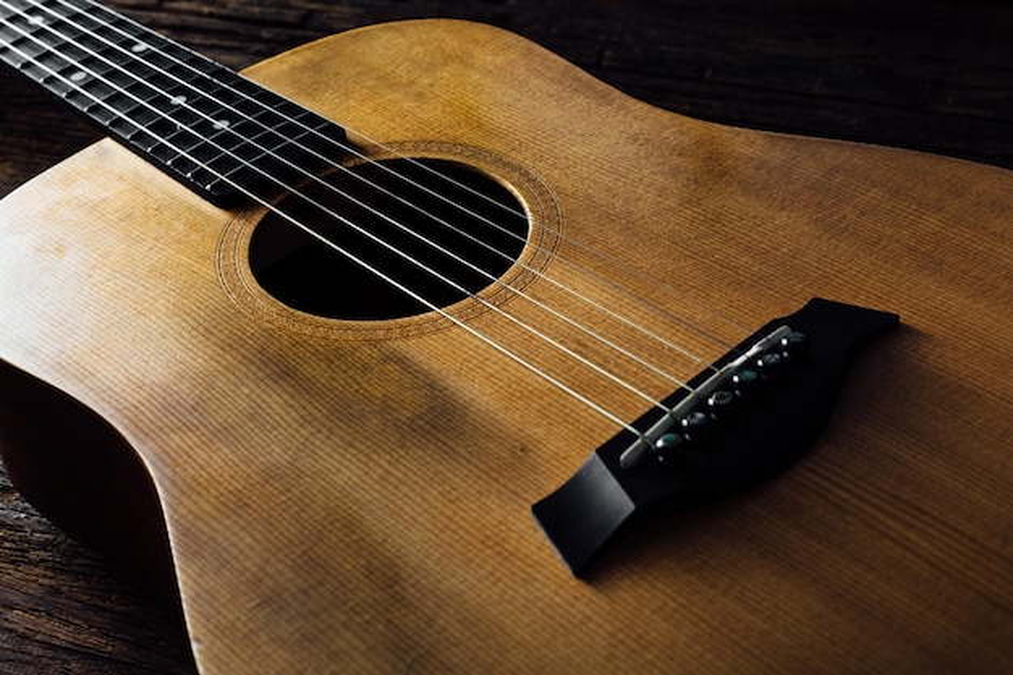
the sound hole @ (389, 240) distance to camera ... 0.592 meters.
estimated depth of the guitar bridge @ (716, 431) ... 0.449 meters.
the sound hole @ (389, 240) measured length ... 0.104 meters.
